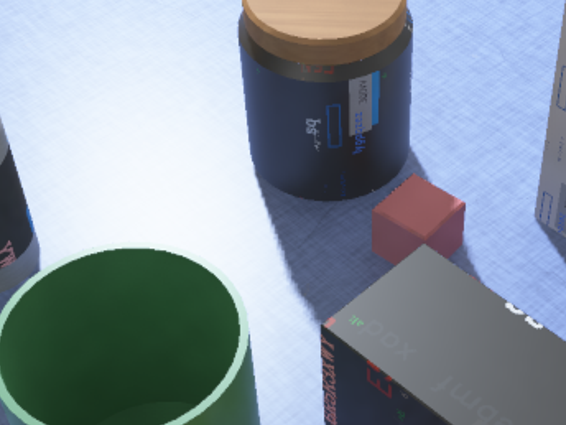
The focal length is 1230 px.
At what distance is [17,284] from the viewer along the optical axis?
1.945 ft

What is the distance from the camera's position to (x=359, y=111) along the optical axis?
57.3 cm

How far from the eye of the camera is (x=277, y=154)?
1.974ft

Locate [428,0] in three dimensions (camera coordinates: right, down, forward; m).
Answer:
(0.086, -0.125, 0.731)

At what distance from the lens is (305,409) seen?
534 mm

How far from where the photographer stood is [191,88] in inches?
27.01

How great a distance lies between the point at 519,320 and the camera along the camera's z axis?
471mm

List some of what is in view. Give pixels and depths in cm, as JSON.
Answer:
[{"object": "block", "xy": [417, 221], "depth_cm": 56.5}, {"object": "box", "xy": [476, 379], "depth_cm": 45.3}, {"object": "jar", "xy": [326, 71], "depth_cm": 55.7}]

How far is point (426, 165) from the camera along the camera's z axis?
0.635 m

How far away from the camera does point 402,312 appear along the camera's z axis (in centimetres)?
47.7
